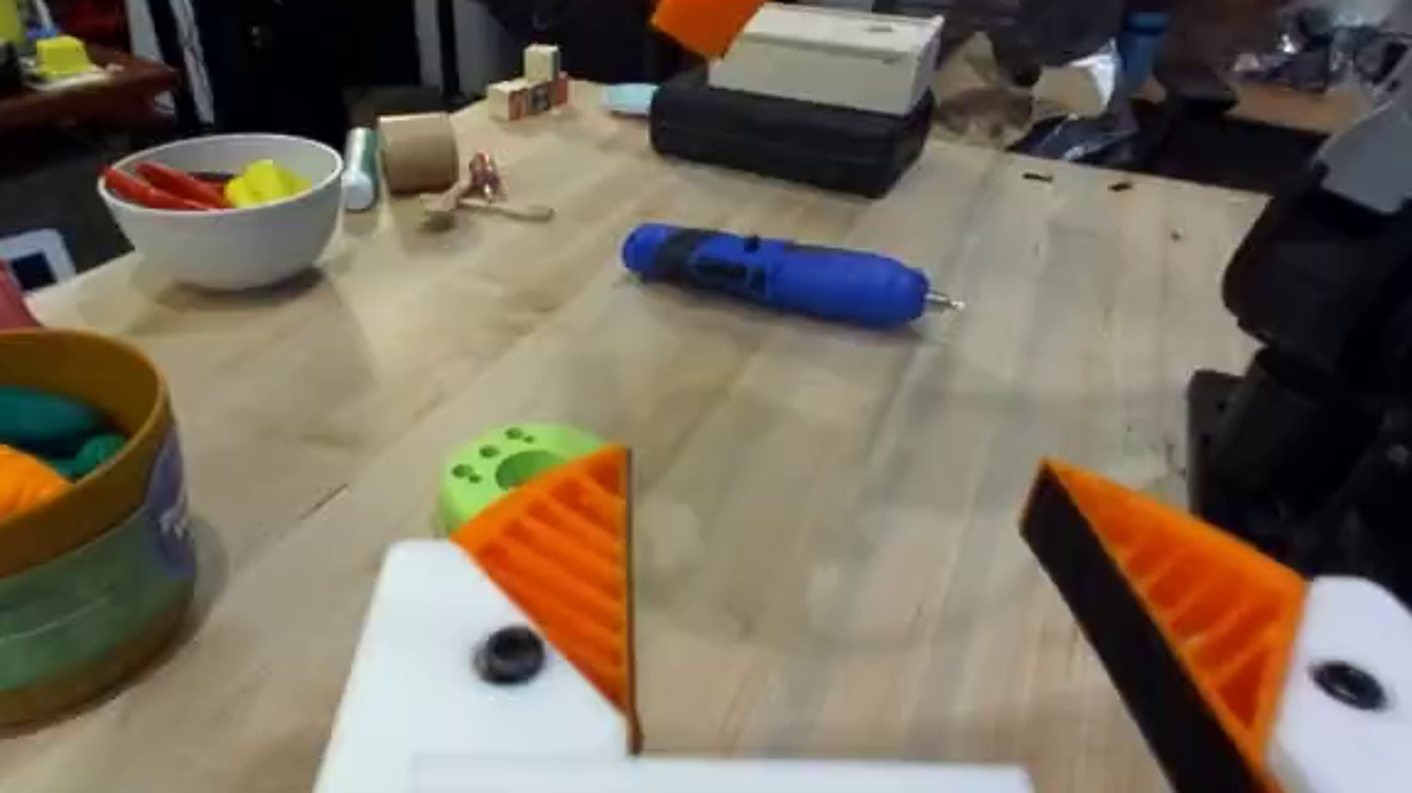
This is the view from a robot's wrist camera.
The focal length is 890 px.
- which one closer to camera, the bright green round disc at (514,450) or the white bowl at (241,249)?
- It's the bright green round disc.
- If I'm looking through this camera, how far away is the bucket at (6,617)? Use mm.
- Somewhere near 291 millimeters.
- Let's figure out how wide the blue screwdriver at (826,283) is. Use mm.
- Around 43 millimeters across.
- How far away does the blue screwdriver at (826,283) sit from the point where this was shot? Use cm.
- The blue screwdriver at (826,283) sits about 57.0 centimeters away.
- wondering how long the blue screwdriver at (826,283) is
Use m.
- Roughly 0.235 meters.
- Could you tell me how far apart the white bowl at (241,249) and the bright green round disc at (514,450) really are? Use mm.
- Roughly 255 millimeters.
